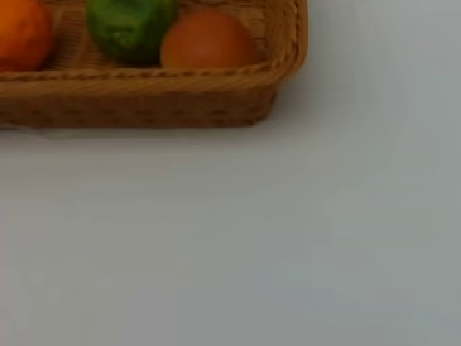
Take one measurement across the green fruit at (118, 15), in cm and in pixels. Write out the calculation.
True span ≈ 6.4 cm
Edges: (86, 15), (177, 15)
Span in pixels = 177 - 86 = 91 px
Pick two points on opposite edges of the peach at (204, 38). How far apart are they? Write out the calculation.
True span ≈ 6.3 cm
Edges: (164, 38), (253, 38)
Span in pixels = 253 - 164 = 89 px
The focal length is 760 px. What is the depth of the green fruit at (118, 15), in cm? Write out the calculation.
Depth = focal length × true span / span in pixels = 760 × 6.4 / 91 = 53.5 cm
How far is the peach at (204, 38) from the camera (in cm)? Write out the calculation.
Depth = focal length × true span / span in pixels = 760 × 6.3 / 89 = 53.8 cm
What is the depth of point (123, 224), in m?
0.494
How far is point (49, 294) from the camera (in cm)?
45.5
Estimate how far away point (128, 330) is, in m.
0.439
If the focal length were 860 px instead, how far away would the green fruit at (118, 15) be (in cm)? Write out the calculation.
Depth = focal length × true span / span in pixels = 860 × 6.4 / 91 = 60.5 cm
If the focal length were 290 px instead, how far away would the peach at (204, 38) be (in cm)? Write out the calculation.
Depth = focal length × true span / span in pixels = 290 × 6.3 / 89 = 20.5 cm
